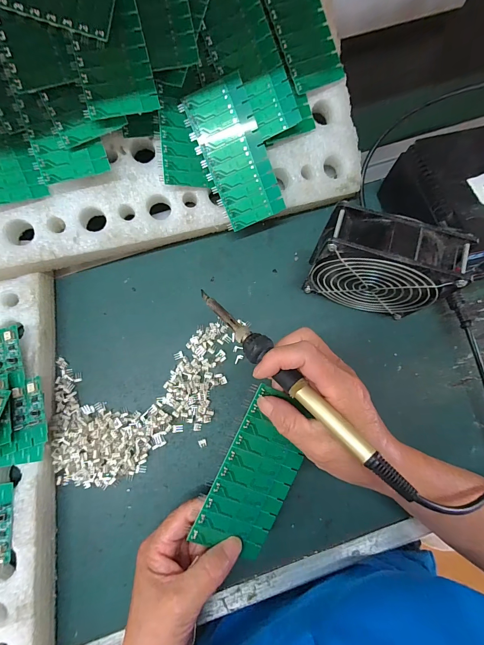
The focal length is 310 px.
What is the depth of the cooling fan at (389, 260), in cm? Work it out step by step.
Endpoints: (316, 243), (468, 282)
Actual size ≈ 15.5 cm
Size in the image = √((468 − 316)² + (282 − 243)²) = 157 px
Depth = focal length × actual size ÷ size in the image = 310 × 15.5 ÷ 157 = 30.6 cm
